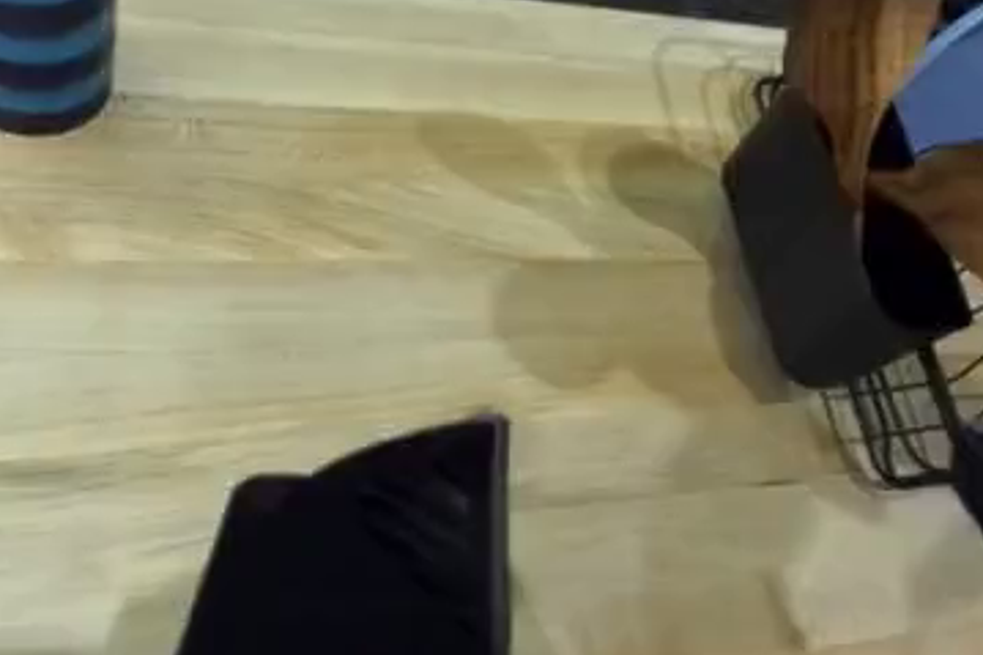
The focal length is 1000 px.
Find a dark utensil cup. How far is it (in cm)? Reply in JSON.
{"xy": [858, 289], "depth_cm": 46.8}
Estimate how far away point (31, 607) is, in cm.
40.1
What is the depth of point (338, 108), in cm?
53.9
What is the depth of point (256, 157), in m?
0.510
